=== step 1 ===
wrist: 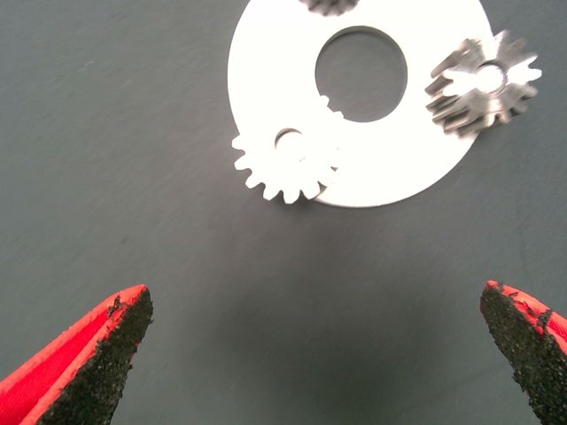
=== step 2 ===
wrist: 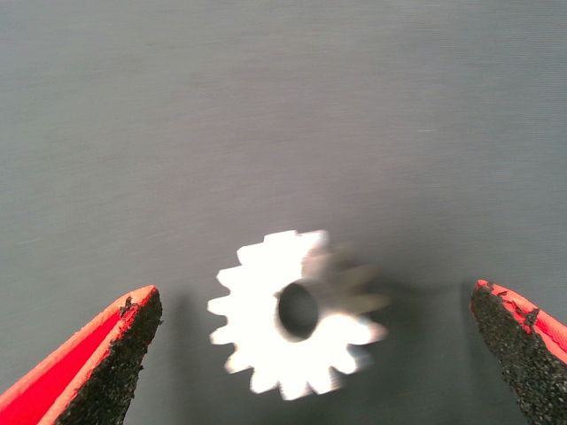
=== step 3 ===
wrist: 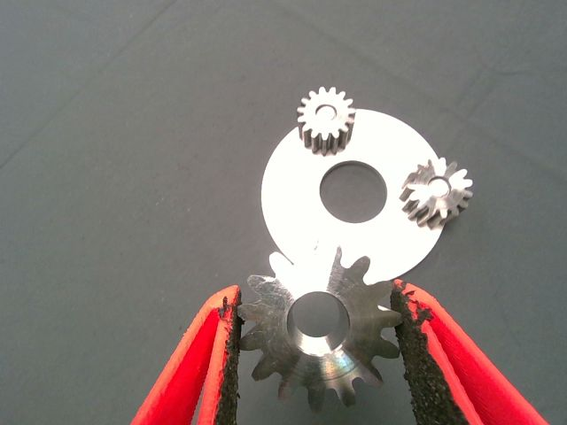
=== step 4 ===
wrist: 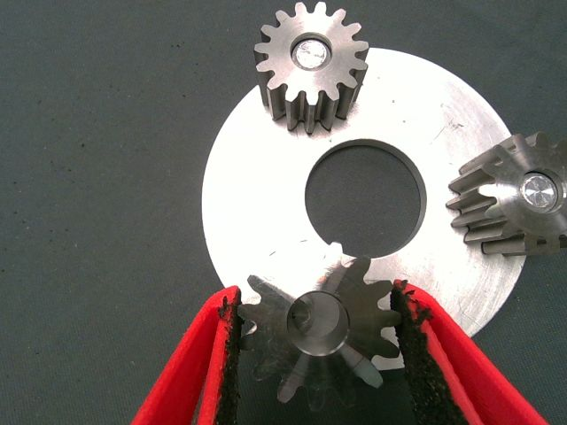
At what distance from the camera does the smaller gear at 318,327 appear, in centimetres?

8.7cm

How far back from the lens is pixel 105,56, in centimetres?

16.3cm

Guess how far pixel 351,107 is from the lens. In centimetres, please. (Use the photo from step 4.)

14.6cm

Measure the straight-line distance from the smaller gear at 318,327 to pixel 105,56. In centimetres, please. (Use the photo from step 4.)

16.1cm

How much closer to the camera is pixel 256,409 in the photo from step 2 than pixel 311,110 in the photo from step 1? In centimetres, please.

7.3cm

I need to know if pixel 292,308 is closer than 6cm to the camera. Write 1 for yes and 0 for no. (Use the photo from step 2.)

0

